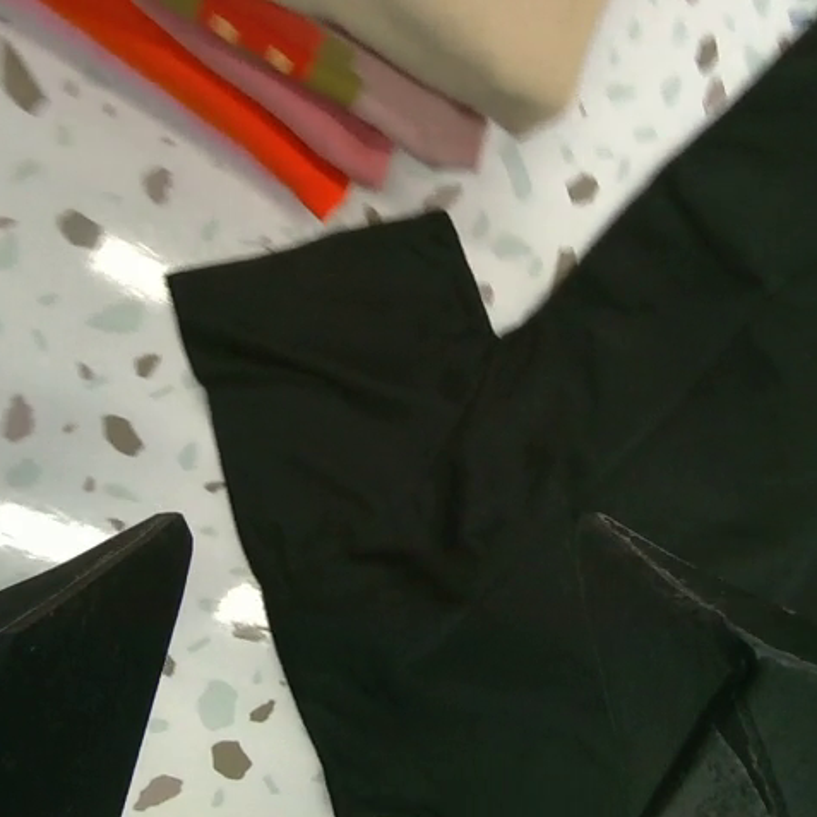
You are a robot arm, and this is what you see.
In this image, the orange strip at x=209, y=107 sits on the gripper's left.
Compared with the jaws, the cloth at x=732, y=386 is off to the right.
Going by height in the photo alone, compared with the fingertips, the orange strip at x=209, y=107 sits higher.
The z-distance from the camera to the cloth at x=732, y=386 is 0.379 metres.
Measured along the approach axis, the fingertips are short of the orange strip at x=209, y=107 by 0.192 metres.
